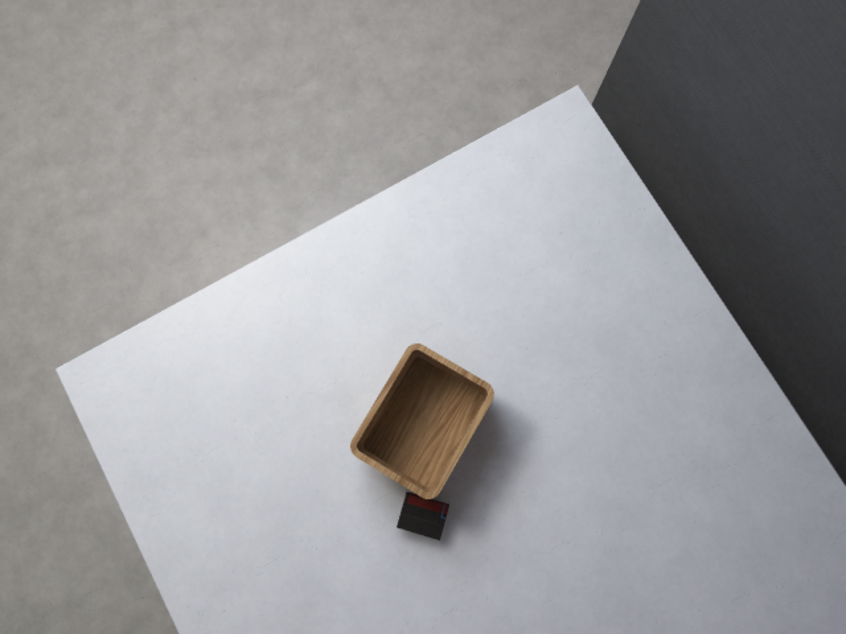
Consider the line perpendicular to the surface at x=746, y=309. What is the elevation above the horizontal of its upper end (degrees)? 0 deg
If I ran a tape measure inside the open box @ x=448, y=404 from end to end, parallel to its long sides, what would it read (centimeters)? 14.4 cm
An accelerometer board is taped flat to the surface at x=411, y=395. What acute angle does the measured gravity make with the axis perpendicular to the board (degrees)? 0 deg
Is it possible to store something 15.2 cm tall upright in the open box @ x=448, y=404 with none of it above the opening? No
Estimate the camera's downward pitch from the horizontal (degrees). 80 deg
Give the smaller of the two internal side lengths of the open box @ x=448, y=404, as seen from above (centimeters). 10.8 cm
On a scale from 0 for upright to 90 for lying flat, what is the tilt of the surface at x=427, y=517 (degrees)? 90 deg
